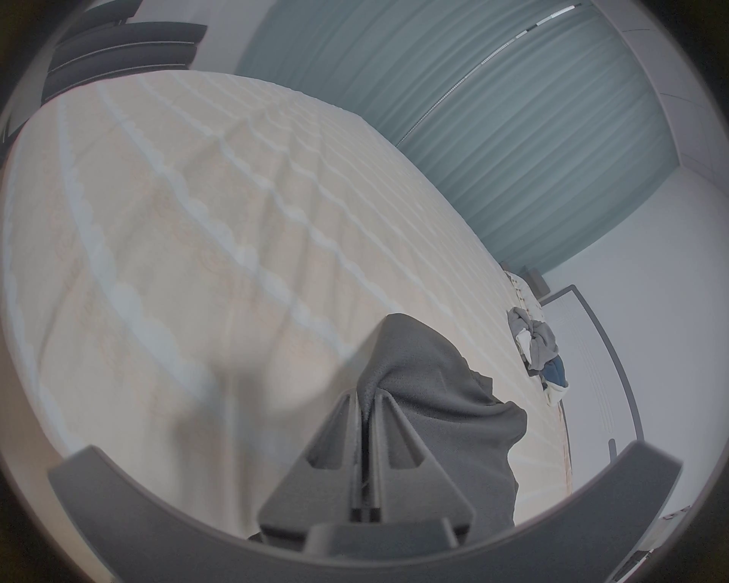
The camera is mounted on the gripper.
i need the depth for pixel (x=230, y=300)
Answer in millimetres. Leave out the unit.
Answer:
102
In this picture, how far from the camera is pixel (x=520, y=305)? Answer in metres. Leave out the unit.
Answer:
0.992
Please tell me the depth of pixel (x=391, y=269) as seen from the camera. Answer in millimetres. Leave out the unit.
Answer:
234
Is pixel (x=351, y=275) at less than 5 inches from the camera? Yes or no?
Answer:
No.
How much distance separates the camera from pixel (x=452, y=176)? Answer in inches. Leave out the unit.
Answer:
48.1
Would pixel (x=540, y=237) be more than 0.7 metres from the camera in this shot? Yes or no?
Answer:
Yes.
